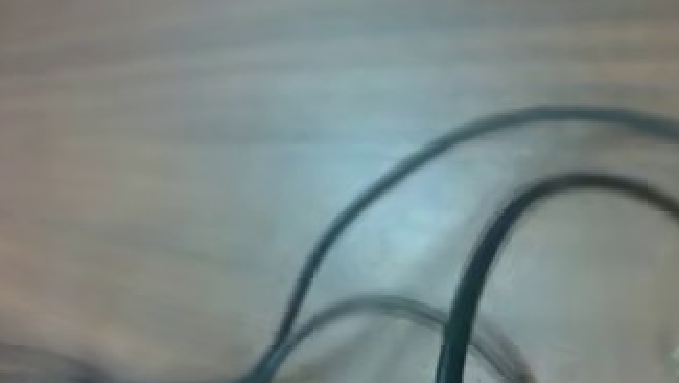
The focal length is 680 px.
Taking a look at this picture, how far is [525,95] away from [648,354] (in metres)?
0.092

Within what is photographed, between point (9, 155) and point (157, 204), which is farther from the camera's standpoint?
point (9, 155)

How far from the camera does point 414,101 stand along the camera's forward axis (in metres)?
0.249

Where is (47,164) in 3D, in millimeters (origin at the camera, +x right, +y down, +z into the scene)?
(-150, -14, 378)

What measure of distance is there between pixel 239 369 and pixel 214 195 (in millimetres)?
74

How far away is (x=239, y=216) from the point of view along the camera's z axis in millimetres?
289

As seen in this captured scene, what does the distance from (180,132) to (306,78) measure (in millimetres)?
72

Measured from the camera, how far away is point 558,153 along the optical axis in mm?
211

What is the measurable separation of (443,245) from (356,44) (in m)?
0.092

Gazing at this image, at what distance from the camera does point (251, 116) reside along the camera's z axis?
297 millimetres

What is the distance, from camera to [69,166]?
36.6cm

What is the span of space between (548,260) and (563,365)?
32 millimetres

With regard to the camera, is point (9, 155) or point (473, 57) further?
point (9, 155)

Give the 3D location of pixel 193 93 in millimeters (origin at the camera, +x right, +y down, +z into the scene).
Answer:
(-65, -45, 323)

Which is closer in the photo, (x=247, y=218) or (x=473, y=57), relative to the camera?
(x=473, y=57)

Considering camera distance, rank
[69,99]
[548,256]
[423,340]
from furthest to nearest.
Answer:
[69,99], [423,340], [548,256]

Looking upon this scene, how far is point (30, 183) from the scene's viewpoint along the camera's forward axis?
1.258 ft

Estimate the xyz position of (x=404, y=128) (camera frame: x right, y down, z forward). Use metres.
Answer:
(0.025, -0.023, 0.249)

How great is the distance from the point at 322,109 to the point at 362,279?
0.072 m

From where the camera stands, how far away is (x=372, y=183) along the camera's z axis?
0.252 meters

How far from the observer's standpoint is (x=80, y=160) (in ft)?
1.187

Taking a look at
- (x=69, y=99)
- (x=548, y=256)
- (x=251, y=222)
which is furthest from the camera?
(x=69, y=99)

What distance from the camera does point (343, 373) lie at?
242 millimetres
